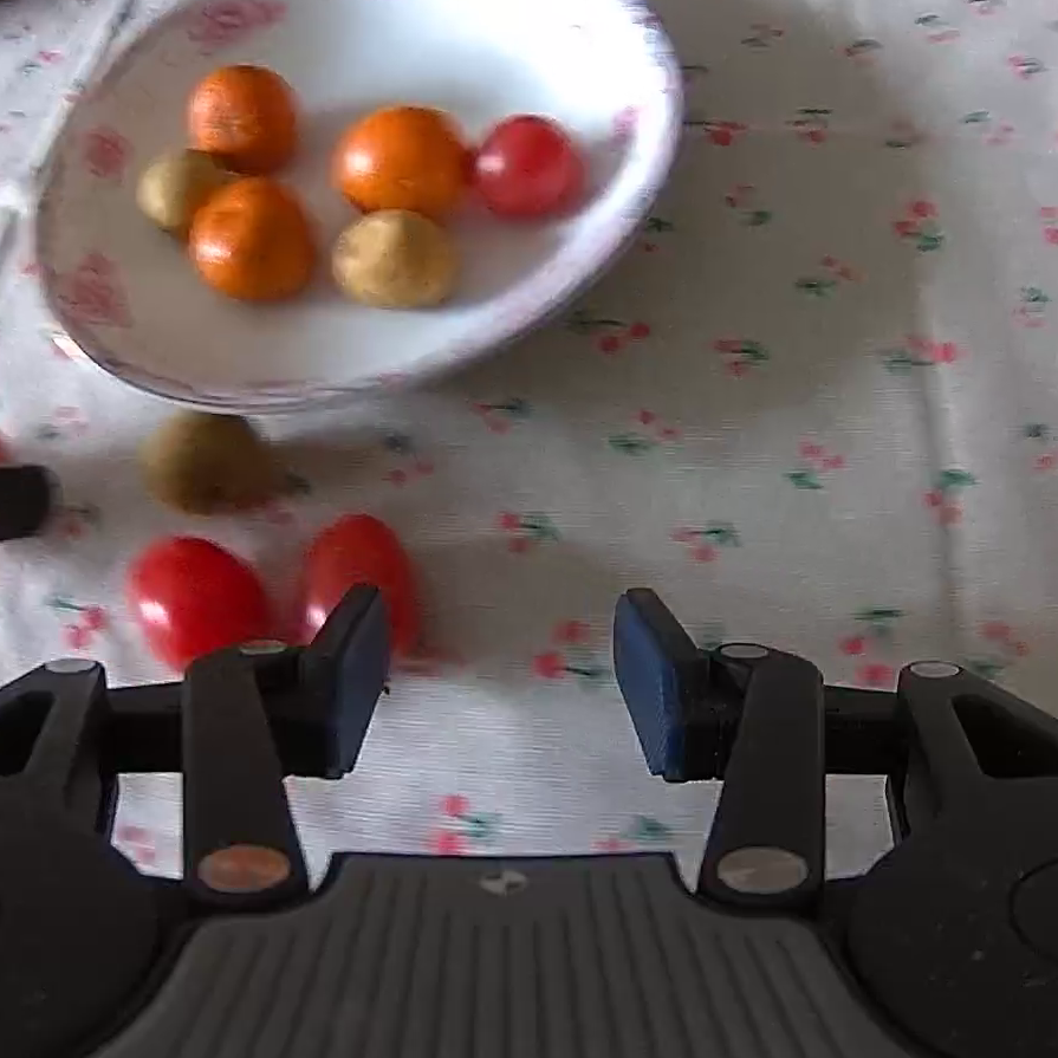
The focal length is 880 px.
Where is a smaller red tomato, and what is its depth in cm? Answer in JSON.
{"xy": [354, 551], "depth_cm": 18.3}
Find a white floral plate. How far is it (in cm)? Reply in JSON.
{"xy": [472, 23], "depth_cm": 26.5}
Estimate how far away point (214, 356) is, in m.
0.217
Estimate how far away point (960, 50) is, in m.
0.250
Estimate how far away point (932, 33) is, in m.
0.255
